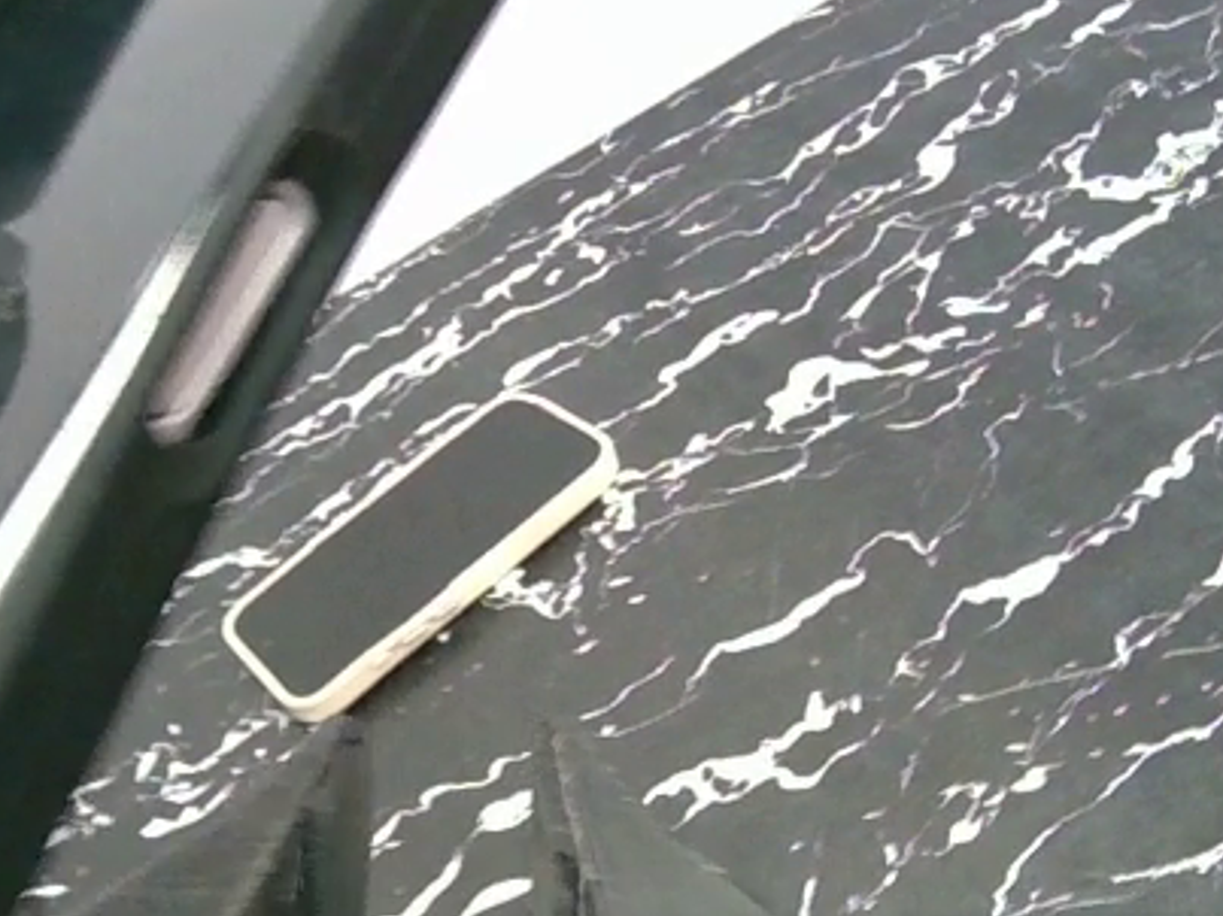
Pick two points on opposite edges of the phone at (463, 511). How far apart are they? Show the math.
Real size ≈ 15.2 cm
Edges: (260, 682), (575, 419)
Size in pixels = √((575 − 260)² + (682 − 419)²) = 410 px
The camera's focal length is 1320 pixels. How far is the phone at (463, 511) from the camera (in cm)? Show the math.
Depth = focal length × real size ÷ size in pixels = 1320 × 15.2 ÷ 410 = 48.9 cm
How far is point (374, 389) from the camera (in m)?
0.59
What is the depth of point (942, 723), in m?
0.36
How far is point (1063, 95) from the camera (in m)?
0.54
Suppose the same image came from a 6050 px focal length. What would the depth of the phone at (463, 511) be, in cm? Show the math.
Depth = focal length × real size ÷ size in pixels = 6050 × 15.2 ÷ 410 = 224.3 cm
